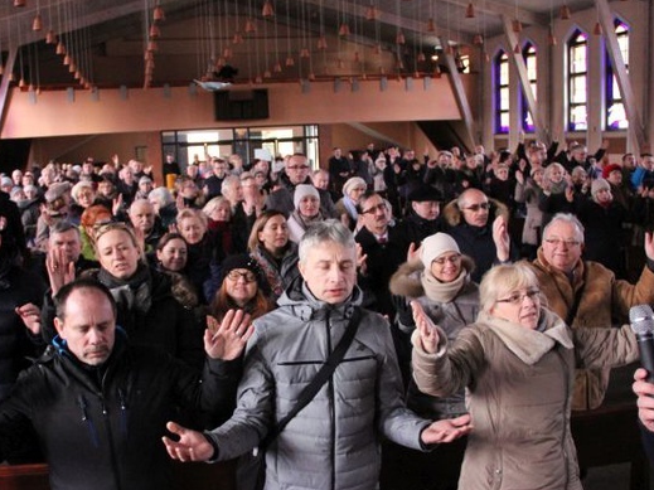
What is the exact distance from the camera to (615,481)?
4.94 meters

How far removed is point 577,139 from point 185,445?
73.0ft

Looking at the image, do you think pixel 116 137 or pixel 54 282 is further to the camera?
pixel 116 137

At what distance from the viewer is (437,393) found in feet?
8.56

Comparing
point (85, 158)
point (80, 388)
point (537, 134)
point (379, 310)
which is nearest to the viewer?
point (80, 388)

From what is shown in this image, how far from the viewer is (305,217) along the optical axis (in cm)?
595

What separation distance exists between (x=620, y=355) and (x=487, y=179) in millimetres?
10191

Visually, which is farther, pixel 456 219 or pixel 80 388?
pixel 456 219

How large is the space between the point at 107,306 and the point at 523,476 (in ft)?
4.69

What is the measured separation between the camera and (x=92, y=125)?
77.6 ft

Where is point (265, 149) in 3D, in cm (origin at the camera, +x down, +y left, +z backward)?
(-315, 204, -2712)

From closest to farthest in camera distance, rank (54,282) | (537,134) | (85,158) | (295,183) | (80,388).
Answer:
(80,388) < (54,282) < (295,183) < (537,134) < (85,158)

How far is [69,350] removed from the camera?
2.55 metres

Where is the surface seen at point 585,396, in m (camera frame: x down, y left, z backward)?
(0.68, -1.17, -3.75)

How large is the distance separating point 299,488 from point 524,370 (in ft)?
2.69

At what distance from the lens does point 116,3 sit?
23533mm

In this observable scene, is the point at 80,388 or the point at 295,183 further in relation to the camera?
the point at 295,183

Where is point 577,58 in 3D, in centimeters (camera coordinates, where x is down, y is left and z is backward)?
(-514, -691, -2314)

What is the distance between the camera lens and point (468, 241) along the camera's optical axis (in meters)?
5.13

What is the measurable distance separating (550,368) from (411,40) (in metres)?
28.2

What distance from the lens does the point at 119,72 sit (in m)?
29.7

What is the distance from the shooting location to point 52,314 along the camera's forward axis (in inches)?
125

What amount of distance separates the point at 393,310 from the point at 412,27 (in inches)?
898
